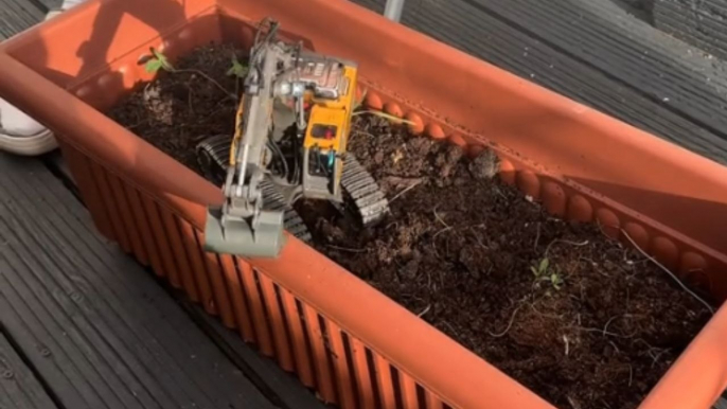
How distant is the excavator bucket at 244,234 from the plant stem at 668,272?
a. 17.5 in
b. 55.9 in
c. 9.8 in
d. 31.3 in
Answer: a
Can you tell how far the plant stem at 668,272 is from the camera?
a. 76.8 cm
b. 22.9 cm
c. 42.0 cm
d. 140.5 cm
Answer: d
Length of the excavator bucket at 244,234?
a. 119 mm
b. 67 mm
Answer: b
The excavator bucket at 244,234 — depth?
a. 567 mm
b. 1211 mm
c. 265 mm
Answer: b
